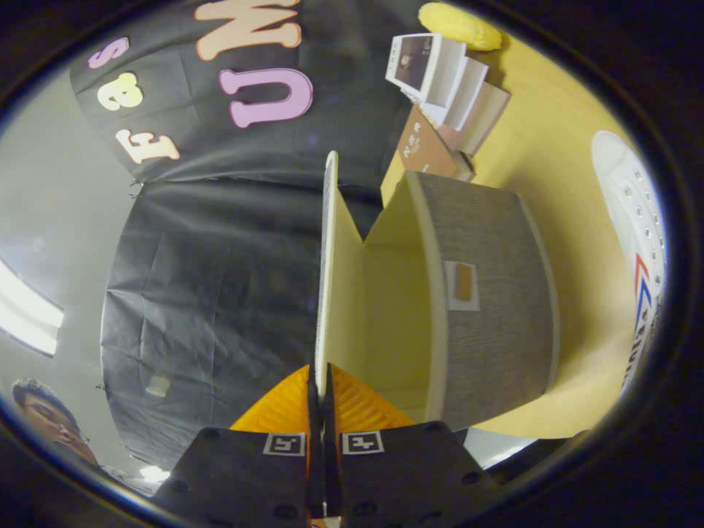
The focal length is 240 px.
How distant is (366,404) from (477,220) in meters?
0.201

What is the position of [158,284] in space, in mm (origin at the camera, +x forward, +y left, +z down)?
(823, 860, 100)

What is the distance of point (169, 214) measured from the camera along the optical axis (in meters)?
0.959

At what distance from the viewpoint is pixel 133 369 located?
660 millimetres

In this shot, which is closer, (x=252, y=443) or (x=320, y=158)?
(x=252, y=443)

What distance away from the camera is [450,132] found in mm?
333

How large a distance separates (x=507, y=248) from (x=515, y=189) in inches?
5.61

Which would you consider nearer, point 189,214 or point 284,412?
point 284,412

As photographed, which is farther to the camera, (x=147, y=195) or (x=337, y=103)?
(x=147, y=195)

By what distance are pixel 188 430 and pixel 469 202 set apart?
126.3 cm

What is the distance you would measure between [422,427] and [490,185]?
0.383 metres

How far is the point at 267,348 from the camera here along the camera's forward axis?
78.8cm

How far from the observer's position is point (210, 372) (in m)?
0.724

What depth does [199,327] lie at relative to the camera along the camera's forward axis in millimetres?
784

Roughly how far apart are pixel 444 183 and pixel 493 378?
0.203m

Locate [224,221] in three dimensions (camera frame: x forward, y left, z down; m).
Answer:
(0.961, 0.569, -0.226)

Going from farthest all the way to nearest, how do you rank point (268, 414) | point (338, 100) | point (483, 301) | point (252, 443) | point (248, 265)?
point (248, 265) > point (338, 100) > point (483, 301) > point (268, 414) > point (252, 443)

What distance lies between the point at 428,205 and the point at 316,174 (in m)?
0.901

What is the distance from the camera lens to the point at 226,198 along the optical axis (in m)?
0.974

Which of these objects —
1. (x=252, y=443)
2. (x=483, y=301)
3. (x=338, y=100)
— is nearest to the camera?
(x=252, y=443)

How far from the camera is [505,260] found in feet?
0.641

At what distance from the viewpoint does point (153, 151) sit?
0.763 meters

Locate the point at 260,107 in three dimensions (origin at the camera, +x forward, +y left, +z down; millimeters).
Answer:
(651, 303, -665)
